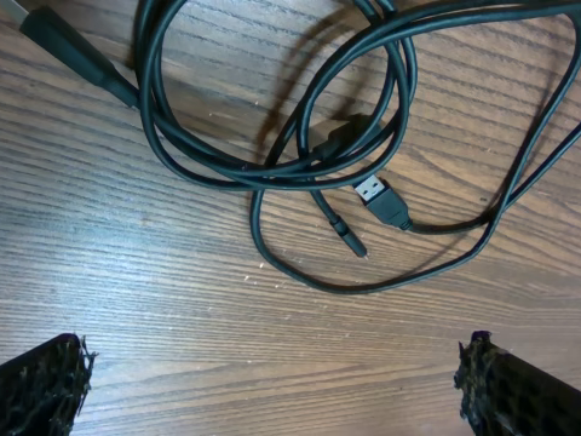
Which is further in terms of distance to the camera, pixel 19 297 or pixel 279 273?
pixel 279 273

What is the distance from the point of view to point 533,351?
15.10 inches

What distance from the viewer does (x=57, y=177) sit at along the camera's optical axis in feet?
0.494

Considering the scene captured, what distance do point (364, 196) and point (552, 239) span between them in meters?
0.175

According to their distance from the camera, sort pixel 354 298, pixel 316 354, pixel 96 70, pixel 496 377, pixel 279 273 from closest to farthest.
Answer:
pixel 496 377 → pixel 96 70 → pixel 279 273 → pixel 354 298 → pixel 316 354

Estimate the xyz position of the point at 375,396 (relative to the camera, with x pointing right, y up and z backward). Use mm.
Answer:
(72, -151, -333)

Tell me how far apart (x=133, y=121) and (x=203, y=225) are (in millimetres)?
58

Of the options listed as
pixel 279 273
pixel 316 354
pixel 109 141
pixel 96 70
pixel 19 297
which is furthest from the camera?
pixel 316 354

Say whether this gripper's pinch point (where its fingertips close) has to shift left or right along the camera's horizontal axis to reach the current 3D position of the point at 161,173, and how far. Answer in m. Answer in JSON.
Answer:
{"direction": "left", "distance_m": 0.050}

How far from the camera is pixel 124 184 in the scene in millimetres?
161

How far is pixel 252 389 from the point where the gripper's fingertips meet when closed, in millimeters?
197

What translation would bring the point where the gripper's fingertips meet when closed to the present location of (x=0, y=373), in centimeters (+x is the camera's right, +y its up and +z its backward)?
(-4.9, 0.5, 2.5)

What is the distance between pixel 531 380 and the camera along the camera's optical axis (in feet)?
0.246

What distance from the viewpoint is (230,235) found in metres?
0.193

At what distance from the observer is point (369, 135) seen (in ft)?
0.540

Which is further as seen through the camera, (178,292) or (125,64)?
(178,292)

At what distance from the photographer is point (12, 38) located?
0.123m

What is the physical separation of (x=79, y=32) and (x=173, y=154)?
5.4 centimetres

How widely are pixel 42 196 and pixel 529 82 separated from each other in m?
0.232

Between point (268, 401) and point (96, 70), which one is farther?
point (268, 401)

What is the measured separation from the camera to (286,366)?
0.268 meters

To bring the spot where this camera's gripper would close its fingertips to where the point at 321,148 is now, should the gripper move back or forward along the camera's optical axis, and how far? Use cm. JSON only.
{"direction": "forward", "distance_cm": 6.6}

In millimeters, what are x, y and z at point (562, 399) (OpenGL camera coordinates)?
(46, -31, -68)

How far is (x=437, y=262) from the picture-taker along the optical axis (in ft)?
0.846

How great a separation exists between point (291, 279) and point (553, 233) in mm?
197

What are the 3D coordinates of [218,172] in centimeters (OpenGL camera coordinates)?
(-2.9, 1.8, -15.9)

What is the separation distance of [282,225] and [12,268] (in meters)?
0.123
